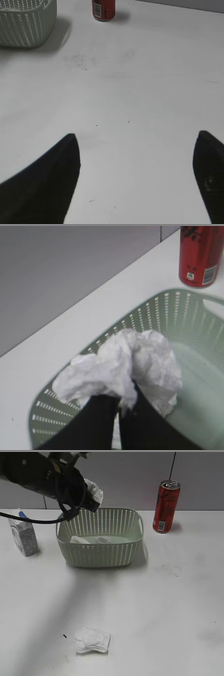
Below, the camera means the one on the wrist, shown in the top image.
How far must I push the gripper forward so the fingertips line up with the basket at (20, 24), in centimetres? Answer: 33.5 centimetres.
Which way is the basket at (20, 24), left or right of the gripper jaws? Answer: Left.
